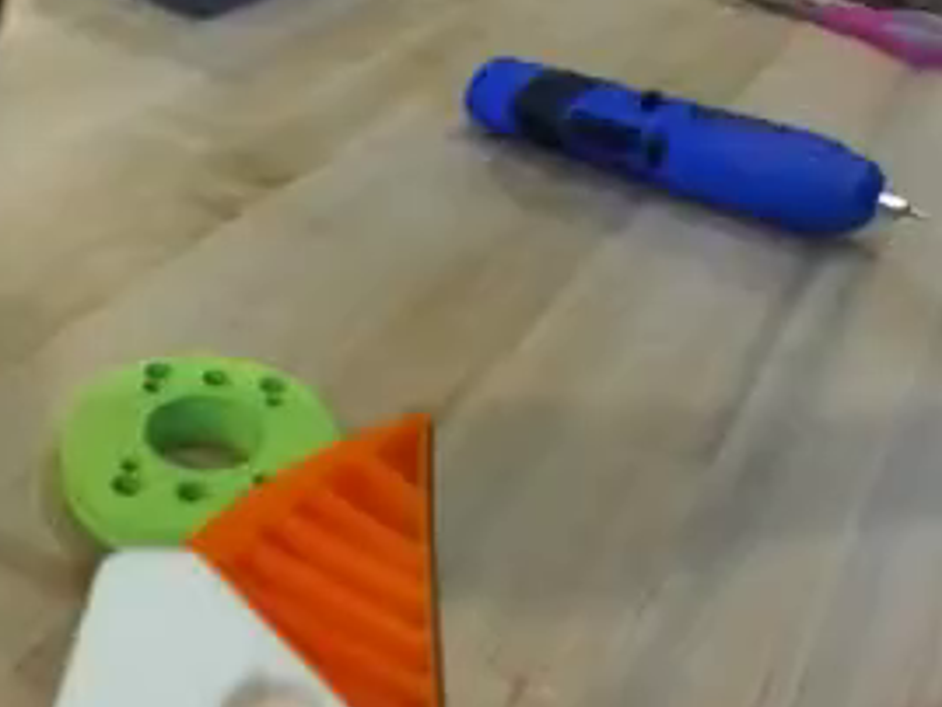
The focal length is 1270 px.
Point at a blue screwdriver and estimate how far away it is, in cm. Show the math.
Pixel: (761, 169)
Edges: (470, 81), (916, 216)
Apparent span = √((916 - 470)² + (216 - 81)²) = 466 px
Actual span ≈ 23.4 cm
Depth = focal length × actual span / apparent span = 1270 × 23.4 / 466 = 63.8 cm
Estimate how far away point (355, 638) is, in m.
0.124
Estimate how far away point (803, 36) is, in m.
0.840
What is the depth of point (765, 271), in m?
0.584
